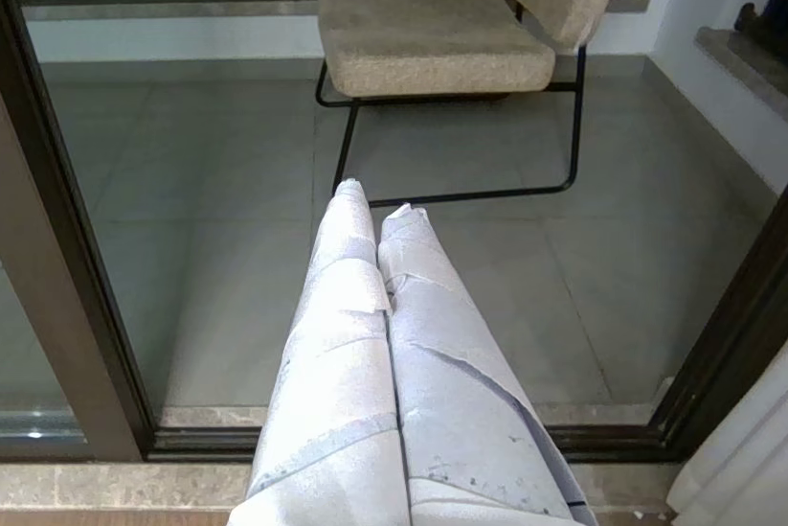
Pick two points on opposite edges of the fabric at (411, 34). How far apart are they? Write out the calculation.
Physical size ≈ 50.6 cm
Opposite edges: (320, 38), (526, 31)
Size in the image = √((526 - 320)² + (38 - 31)²) = 206 px
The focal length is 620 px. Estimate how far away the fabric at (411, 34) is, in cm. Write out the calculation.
Depth = focal length · physical size / size in the image = 620 · 50.6 / 206 = 152.3 cm
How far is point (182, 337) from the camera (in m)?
1.350
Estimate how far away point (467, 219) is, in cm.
159.6
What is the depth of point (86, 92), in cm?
211.4
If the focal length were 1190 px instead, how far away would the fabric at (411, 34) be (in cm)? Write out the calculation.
Depth = focal length · physical size / size in the image = 1190 · 50.6 / 206 = 292.3 cm
